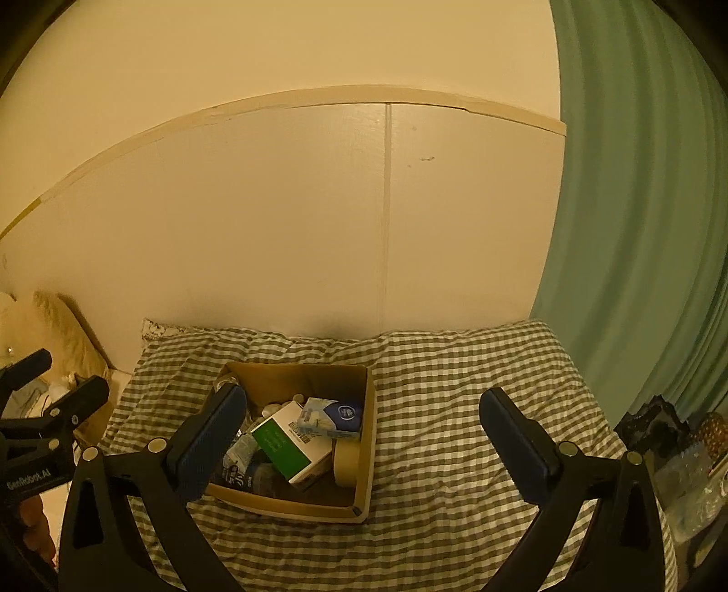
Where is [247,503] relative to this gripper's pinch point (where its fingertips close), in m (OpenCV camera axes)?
(-0.128, 0.197, 0.102)

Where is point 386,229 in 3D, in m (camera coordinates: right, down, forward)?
(0.043, -0.109, 0.442)

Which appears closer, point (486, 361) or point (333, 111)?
point (333, 111)

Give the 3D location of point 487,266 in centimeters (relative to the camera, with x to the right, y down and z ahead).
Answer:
(22.9, -5.5, 46.1)

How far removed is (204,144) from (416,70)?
1.164ft

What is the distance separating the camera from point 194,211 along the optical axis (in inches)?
16.68

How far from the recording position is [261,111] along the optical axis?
1.105ft

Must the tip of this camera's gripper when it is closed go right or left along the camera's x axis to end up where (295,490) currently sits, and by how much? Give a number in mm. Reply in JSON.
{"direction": "left", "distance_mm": 84}

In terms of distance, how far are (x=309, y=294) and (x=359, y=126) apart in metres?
0.302

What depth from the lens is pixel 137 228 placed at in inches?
17.09

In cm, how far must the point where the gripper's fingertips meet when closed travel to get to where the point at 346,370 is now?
24.4

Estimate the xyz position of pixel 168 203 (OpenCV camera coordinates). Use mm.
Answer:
(-361, -175, 413)

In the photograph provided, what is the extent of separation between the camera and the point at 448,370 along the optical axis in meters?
0.461

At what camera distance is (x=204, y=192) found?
40.7 cm

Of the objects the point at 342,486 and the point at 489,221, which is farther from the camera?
the point at 489,221

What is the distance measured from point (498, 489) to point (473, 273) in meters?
0.359

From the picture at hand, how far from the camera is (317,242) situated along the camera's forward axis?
0.456 meters

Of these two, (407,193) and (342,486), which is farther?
(407,193)

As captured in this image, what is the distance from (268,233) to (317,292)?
0.454 ft

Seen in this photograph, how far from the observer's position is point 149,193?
1.305 feet

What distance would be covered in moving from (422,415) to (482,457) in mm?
117

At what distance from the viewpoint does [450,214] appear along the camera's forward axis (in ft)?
1.379

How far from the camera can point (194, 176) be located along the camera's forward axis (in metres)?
0.389

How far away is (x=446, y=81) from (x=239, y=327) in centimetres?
59.5

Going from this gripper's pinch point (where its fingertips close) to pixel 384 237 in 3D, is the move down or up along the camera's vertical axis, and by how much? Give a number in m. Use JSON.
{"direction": "up", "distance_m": 0.134}
